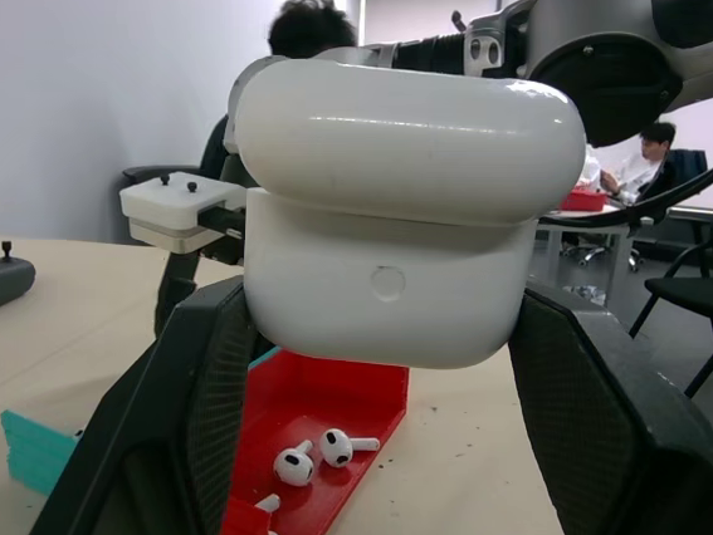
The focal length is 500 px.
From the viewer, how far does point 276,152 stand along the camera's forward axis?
7.3cm

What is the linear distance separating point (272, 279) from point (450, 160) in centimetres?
3.6

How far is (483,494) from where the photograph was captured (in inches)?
9.49

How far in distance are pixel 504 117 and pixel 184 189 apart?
0.177 metres

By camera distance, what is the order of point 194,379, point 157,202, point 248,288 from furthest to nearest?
point 157,202, point 248,288, point 194,379

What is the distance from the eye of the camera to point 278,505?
21.6 cm

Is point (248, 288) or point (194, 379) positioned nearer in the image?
point (194, 379)

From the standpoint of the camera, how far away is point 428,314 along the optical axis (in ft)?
0.278

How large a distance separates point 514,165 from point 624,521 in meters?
0.049

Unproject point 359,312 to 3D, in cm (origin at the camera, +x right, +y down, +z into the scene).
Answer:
(0.0, 0.8, 8.6)

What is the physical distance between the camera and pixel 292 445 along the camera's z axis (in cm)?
26.7

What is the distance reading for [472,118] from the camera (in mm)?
72

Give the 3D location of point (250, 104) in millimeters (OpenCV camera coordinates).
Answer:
(-16, -25, 74)

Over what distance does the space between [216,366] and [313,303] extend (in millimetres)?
21

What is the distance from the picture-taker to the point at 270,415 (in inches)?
11.38

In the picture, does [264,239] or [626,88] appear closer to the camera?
[264,239]

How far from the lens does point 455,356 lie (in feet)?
0.286

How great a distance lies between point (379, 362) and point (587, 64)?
19.9 centimetres

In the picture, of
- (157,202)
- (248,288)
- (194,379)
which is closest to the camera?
(194,379)

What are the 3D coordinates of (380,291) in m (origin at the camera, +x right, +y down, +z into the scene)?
(0.004, 0.004, 0.085)

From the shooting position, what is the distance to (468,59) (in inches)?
9.53
